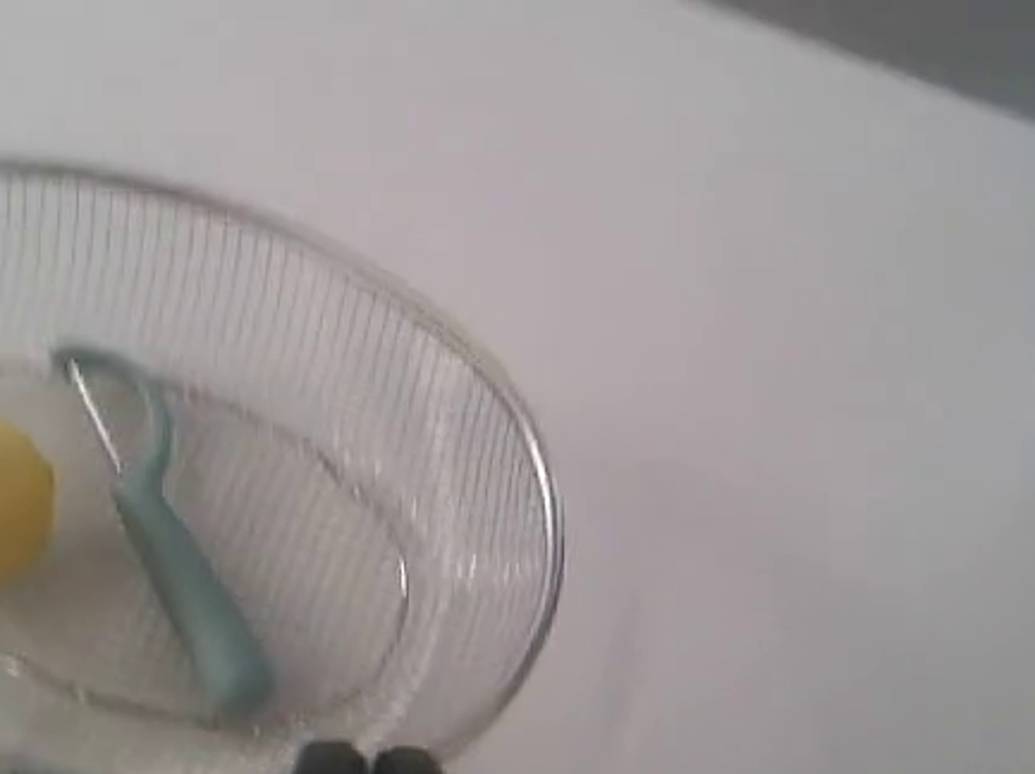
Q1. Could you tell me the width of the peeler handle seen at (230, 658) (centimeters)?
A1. Something like 2.2 cm.

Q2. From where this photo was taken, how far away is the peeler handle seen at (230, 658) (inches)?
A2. 16.0 in, roughly.

